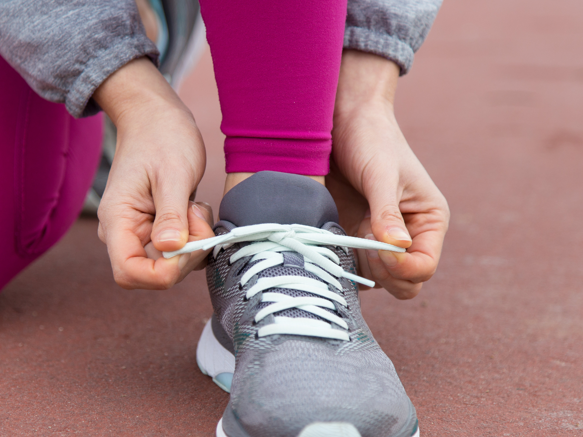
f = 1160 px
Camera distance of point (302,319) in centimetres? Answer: Roughly 59.2 cm.
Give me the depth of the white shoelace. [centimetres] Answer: Roughly 62.2 cm.
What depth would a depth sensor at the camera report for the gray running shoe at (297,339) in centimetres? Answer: Roughly 58.8 cm.
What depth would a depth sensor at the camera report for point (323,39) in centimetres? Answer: Roughly 63.1 cm.
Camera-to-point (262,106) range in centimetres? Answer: Roughly 62.8 cm.
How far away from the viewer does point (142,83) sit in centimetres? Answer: Roughly 64.4 cm.
